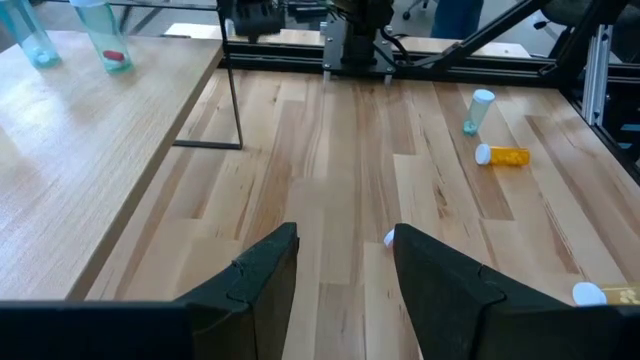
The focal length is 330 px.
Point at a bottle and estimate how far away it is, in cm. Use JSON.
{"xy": [483, 95], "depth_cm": 43.3}
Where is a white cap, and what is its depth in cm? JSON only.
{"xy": [590, 296], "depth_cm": 29.2}
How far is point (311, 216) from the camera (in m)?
0.361
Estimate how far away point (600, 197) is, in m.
0.393
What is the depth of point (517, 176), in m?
0.413
